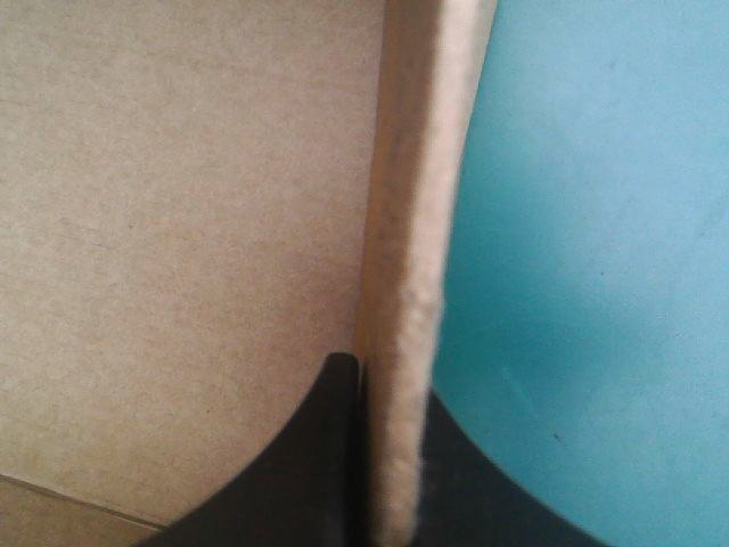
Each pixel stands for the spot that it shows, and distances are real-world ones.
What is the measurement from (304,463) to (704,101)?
0.13 meters

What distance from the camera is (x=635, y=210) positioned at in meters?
0.15

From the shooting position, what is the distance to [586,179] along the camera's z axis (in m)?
0.15

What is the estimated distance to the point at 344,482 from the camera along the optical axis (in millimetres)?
76

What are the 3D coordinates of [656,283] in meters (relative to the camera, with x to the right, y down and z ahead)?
(0.077, 0.010, 0.149)

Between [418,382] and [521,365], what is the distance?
6.8cm

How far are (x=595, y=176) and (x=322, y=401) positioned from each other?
98 millimetres

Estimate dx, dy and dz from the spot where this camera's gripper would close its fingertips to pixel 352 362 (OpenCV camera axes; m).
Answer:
(-0.004, -0.009, -0.010)

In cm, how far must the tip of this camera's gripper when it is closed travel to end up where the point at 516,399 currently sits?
5.8

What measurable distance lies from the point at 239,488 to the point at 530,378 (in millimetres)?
108

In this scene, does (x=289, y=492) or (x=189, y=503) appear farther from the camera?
(x=189, y=503)

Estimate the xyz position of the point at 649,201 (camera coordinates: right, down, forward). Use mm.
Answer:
(75, -12, 148)

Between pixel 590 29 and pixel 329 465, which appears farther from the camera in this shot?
pixel 590 29

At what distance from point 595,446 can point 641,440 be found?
0.039 ft

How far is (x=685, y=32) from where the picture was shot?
142 mm

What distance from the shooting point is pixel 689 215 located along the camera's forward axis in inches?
5.77

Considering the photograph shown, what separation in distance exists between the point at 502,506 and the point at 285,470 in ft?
0.09

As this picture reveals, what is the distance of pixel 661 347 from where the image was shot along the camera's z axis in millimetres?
150

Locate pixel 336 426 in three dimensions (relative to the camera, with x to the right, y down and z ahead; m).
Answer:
(-0.004, 0.028, 0.088)

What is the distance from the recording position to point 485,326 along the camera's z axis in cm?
16.0

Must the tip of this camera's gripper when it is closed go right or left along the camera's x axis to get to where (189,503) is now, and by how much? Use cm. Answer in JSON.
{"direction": "left", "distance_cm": 5.2}

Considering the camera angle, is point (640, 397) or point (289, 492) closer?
point (289, 492)

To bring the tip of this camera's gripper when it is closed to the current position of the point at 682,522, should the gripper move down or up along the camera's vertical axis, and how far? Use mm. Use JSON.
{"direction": "down", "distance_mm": 42}

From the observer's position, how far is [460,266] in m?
0.16

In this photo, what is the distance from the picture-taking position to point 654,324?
15.0 cm
